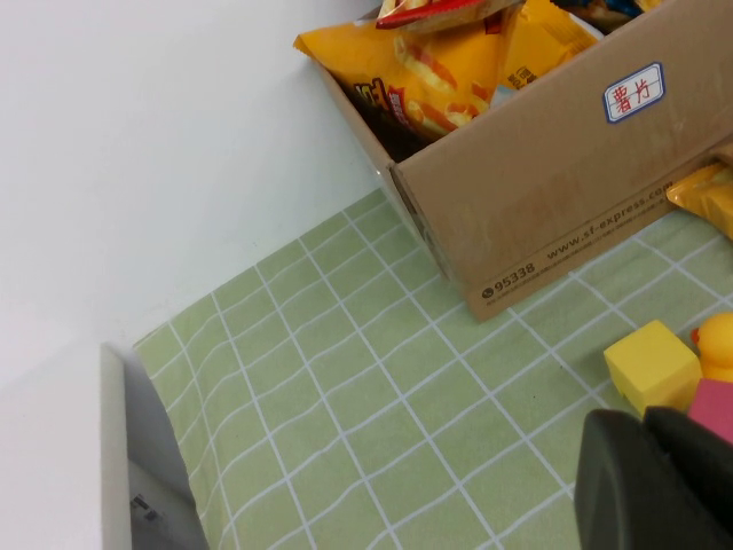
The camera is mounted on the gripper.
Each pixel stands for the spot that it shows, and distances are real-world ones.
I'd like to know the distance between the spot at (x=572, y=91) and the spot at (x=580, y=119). Approx. 2.0 cm
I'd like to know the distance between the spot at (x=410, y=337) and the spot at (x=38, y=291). Approx. 32.9 cm
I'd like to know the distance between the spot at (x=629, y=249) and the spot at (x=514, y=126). Approx. 14.5 cm
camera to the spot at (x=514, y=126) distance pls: Approx. 39.5 cm
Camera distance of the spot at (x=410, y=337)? Approx. 51.3 cm
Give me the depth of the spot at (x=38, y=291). Approx. 60.2 cm
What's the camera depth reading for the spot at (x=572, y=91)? Approx. 39.2 cm
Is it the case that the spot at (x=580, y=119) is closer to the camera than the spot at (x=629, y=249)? Yes
